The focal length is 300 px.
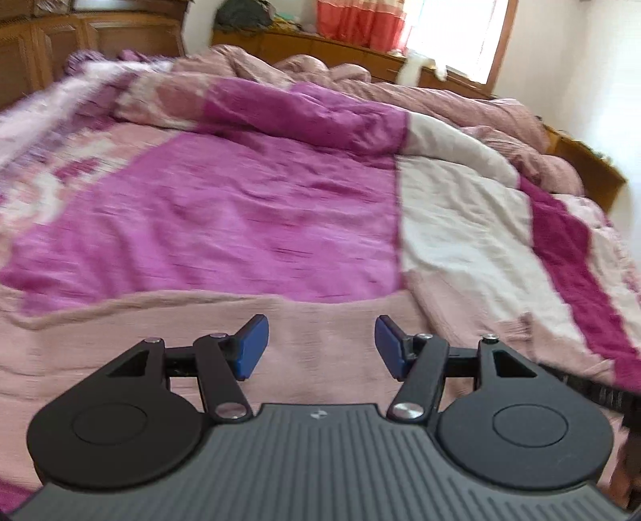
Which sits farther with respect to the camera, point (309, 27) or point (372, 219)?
point (309, 27)

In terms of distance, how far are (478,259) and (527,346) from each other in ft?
0.49

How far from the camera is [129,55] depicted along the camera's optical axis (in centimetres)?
85.1

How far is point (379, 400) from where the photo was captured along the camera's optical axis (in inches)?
7.32

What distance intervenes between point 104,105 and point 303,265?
1.897 ft

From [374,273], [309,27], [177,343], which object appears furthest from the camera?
[309,27]

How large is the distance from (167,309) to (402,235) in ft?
0.93

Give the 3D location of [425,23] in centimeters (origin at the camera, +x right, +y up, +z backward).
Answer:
(90.4, 196.6, -190.3)

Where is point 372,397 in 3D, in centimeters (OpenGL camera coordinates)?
(3.6, -10.0, -18.7)

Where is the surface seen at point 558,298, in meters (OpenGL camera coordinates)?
(0.360, -0.071, -0.344)

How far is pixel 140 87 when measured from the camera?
483 mm

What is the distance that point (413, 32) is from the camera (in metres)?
1.96

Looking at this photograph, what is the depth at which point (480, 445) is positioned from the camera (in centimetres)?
4.4

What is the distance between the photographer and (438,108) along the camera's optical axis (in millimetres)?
831

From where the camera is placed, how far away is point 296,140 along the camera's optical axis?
0.51 metres

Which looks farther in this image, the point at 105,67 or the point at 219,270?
the point at 105,67

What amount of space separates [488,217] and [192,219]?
455mm

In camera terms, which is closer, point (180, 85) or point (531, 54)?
point (180, 85)

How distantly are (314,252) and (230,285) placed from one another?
0.332 ft

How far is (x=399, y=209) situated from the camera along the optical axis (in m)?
0.42

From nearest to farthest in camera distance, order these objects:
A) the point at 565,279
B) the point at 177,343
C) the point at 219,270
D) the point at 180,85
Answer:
the point at 177,343 < the point at 219,270 < the point at 565,279 < the point at 180,85

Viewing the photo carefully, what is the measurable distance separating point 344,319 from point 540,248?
45.4 cm

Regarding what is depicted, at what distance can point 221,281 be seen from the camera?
241 mm
